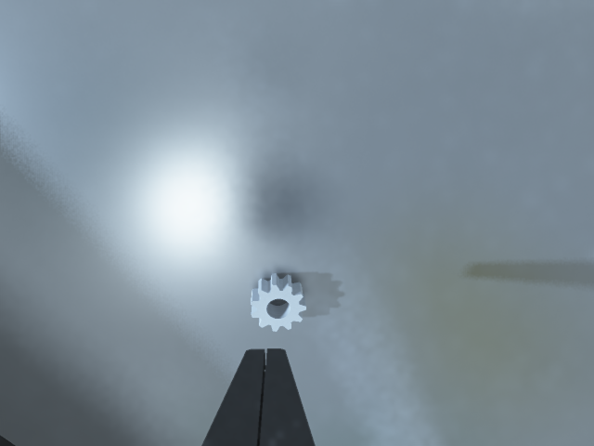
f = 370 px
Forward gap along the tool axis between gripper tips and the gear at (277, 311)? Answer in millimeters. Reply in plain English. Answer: The forward offset of the gear at (277, 311) from the gripper's fingertips along the approach axis is 48mm.
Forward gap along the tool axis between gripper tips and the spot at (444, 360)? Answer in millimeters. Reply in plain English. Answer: The forward offset of the spot at (444, 360) from the gripper's fingertips along the approach axis is 52mm.
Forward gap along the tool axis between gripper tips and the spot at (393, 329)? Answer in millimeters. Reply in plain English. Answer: The forward offset of the spot at (393, 329) from the gripper's fingertips along the approach axis is 54mm.
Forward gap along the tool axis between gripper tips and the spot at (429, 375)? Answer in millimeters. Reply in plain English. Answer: The forward offset of the spot at (429, 375) from the gripper's fingertips along the approach axis is 50mm.
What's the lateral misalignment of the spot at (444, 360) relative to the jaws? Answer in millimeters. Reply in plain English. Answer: Seen from the wrist camera, the spot at (444, 360) is offset from the fingertips by 101mm to the right.
